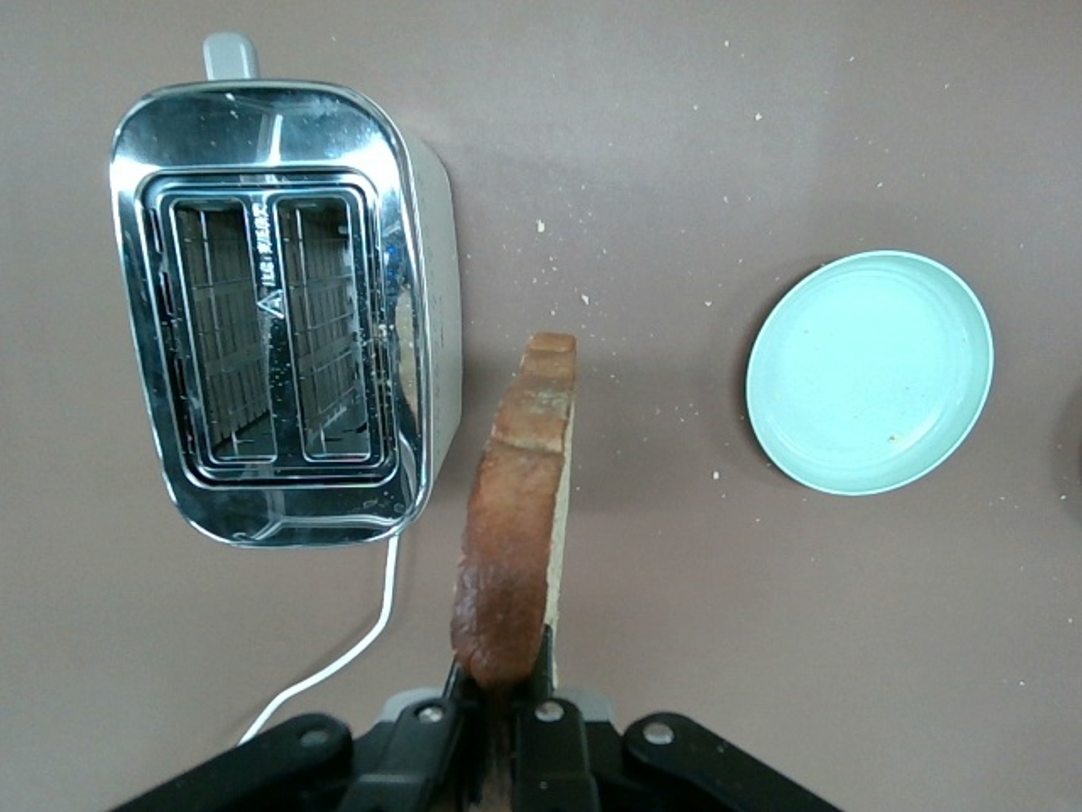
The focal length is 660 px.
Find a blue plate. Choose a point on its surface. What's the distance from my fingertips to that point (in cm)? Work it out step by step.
Where the fingertips would meet: pixel (505, 661), depth ≈ 16.4 cm
Blue plate: pixel (869, 371), depth ≈ 53.7 cm
Ahead = object depth − fingertip depth = 53.7 − 16.4 = 37.3 cm
Right of the fingertips ≈ 27.6 cm
Down from the fingertips ≈ -9.7 cm
Distance = √(ahead² + right² + down²) = √(37.3² + 27.6² + (-9.7)²) = 47.4 cm
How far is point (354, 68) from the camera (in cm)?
47.4
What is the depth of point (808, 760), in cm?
64.2
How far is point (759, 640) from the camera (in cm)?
60.5
